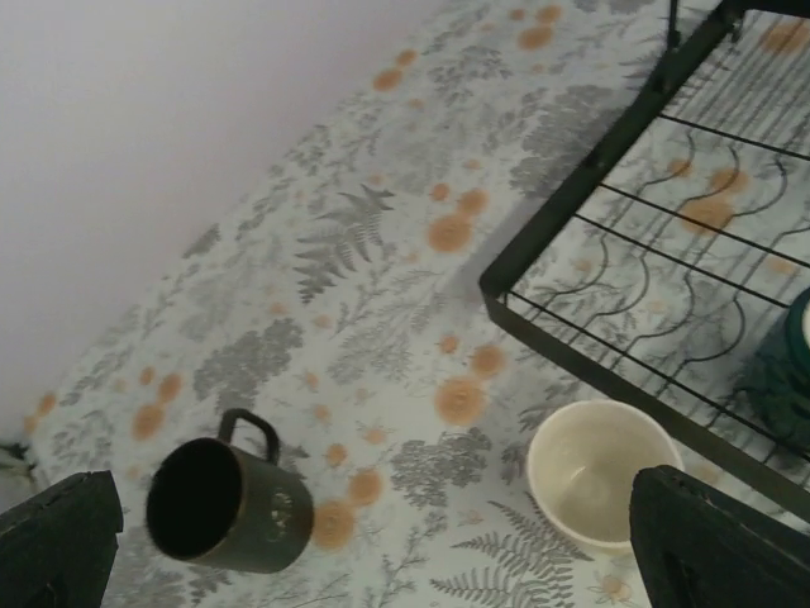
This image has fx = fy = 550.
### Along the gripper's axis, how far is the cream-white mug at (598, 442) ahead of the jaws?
0.222 m.

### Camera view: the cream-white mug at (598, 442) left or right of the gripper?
Right.

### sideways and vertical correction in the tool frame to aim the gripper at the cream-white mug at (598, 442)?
0.154 m right / 0.168 m down.

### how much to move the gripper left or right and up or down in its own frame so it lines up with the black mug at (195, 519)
0.131 m left / 0.255 m down.

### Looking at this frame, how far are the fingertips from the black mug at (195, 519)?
0.370 m.

